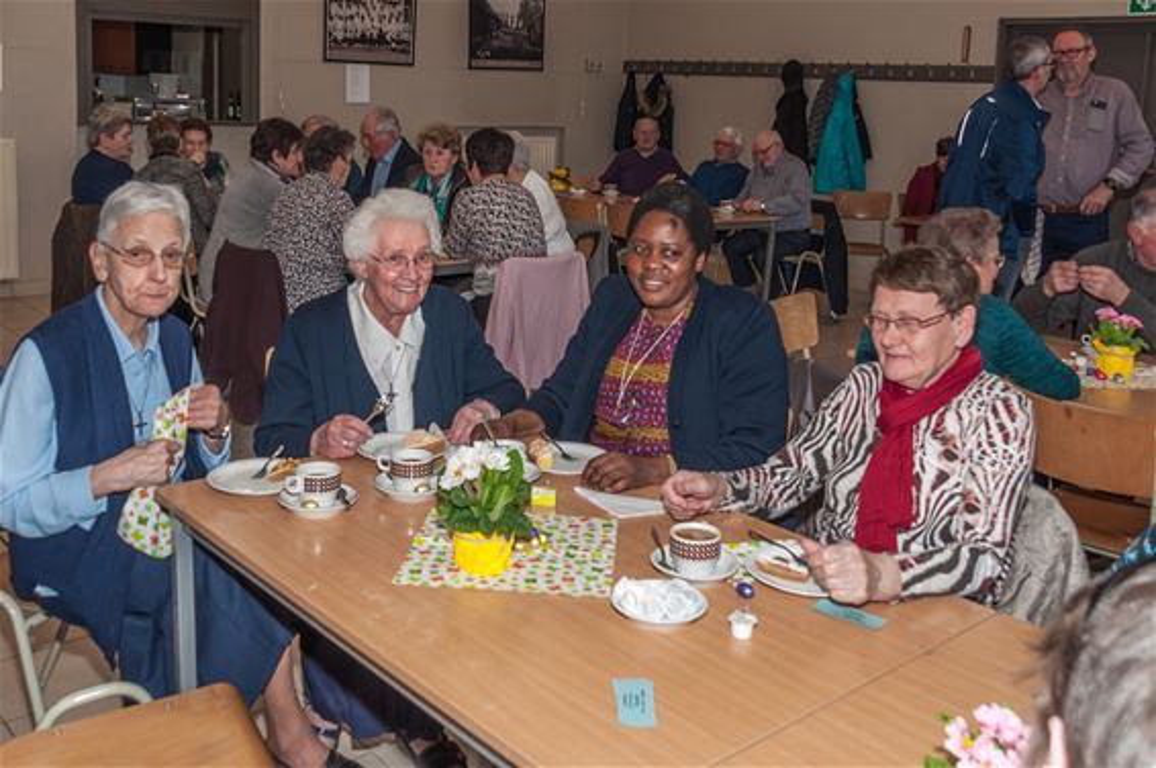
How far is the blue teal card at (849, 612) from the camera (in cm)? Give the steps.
Endpoints: (816, 602), (884, 625)
True span ≈ 11.4 cm
Span in the image = sqrt((884 - 816)^2 + (625 - 602)^2) = 72 px
Focal length ≈ 1230 px
Depth = focal length * true span / span in the image = 1230 * 11.4 / 72 = 194.8 cm
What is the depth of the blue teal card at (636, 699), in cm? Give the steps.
Endpoints: (634, 677), (634, 727)
True span ≈ 6.8 cm
Span in the image = 727 - 677 = 50 px
Depth = focal length * true span / span in the image = 1230 * 6.8 / 50 = 167.3 cm
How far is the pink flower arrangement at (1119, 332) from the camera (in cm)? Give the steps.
Endpoints: (1090, 332), (1147, 346)
True span ≈ 18.8 cm
Span in the image = sqrt((1147 - 1090)^2 + (346 - 332)^2) = 59 px
Depth = focal length * true span / span in the image = 1230 * 18.8 / 59 = 391.9 cm
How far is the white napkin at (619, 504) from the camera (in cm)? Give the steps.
Endpoints: (576, 494), (663, 508)
True span ≈ 17.9 cm
Span in the image = sqrt((663 - 576)^2 + (508 - 494)^2) = 88 px
Depth = focal length * true span / span in the image = 1230 * 17.9 / 88 = 250.2 cm
